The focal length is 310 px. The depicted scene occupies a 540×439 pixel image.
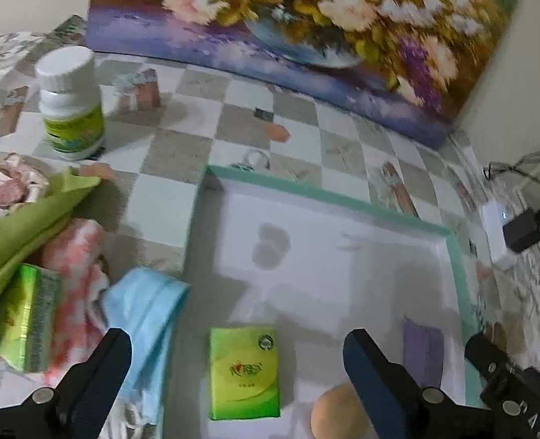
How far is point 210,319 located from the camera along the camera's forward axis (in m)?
0.22

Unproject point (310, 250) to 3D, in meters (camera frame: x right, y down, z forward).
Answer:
(0.037, 0.027, 0.278)

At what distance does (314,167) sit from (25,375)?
339mm

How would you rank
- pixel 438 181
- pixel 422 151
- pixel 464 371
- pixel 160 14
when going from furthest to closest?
pixel 422 151 > pixel 438 181 > pixel 160 14 > pixel 464 371

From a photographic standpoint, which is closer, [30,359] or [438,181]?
[30,359]

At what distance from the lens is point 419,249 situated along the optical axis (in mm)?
328

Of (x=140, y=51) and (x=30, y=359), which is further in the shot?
(x=140, y=51)

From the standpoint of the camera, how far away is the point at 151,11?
0.33 m

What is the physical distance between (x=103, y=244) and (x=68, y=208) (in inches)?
1.69

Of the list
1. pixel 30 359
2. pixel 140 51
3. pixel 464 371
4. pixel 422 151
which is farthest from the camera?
pixel 422 151

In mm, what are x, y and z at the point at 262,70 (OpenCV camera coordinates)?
(-6, -211, 402)

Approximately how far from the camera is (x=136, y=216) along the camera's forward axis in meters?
0.24

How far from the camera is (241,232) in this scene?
0.27 meters

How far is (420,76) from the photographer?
0.40m

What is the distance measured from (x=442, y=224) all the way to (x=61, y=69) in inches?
17.85

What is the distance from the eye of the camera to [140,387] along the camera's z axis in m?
0.15

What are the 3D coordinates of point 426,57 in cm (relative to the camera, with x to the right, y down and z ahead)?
(23.9, -24.5, 37.5)

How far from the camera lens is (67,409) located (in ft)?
0.18

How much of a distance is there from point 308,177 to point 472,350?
23.5cm

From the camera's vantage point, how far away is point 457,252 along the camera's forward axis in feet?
1.03

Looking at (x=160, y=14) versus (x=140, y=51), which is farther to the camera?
(x=140, y=51)

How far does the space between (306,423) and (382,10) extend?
48.1 centimetres

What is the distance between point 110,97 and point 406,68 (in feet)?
1.33
